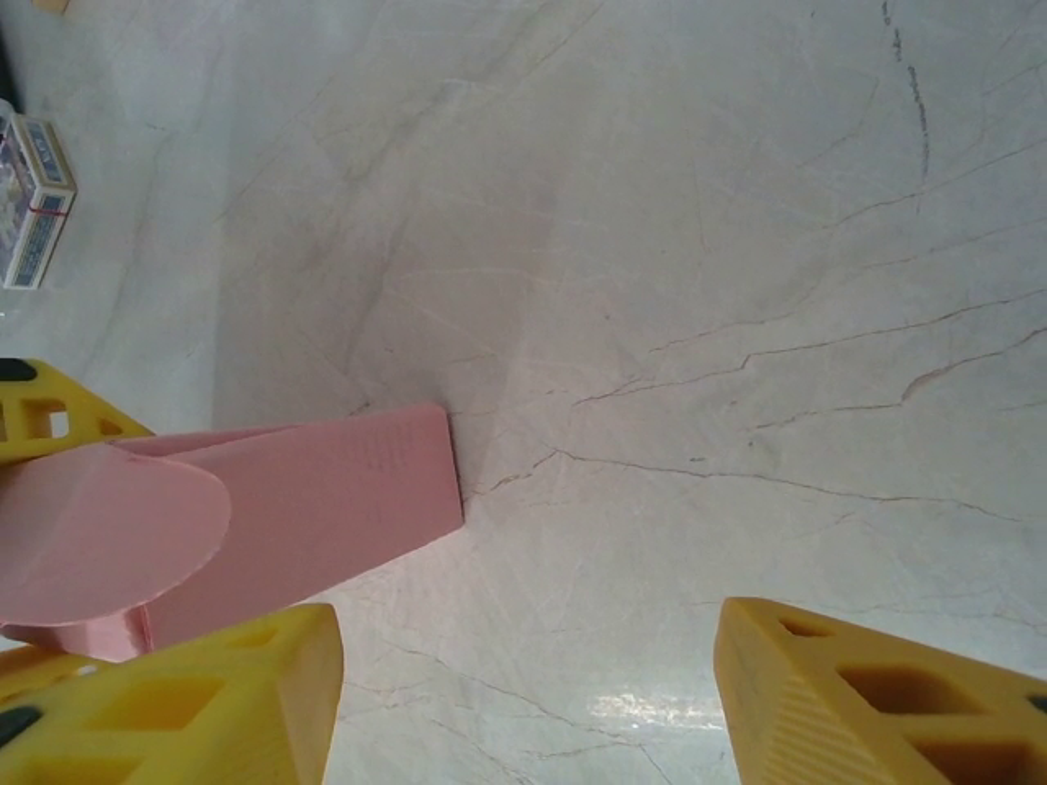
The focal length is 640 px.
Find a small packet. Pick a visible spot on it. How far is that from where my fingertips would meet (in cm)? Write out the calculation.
Where the fingertips would meet: at (526, 636), depth ≈ 9.3 cm
Small packet: at (33, 201), depth ≈ 36.3 cm
Forward = object depth − fingertip depth = 36.3 − 9.3 = 27.0 cm
Right of the fingertips ≈ -27.6 cm
Down from the fingertips ≈ -14.5 cm
Straight-line distance = √(forward² + right² + down²) = √(27.0² + (-27.6)² + (-14.5)²) = 41.2 cm
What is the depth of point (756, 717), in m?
0.079
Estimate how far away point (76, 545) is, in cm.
12.3
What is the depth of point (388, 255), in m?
0.225
